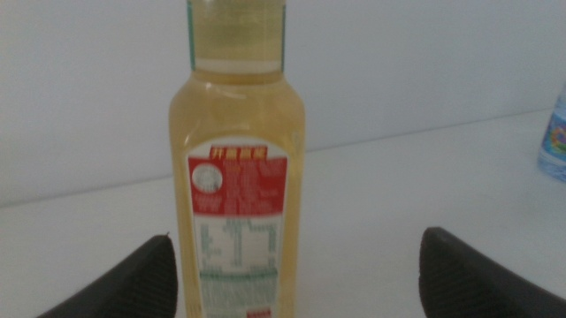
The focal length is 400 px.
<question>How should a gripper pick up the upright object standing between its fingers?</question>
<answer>Grip its sides gently, keeping it upright</answer>
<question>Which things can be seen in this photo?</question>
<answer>A yellowish bottle with a red and white label, part of a bluish clear object, a pale surface, a plain wall and two dark gripper fingers.</answer>
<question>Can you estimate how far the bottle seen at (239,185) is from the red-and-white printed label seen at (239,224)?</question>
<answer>about 21 millimetres</answer>
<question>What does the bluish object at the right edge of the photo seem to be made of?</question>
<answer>Clear plastic</answer>
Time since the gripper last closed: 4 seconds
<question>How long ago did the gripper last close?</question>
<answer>The gripper last closed 4 seconds ago.</answer>
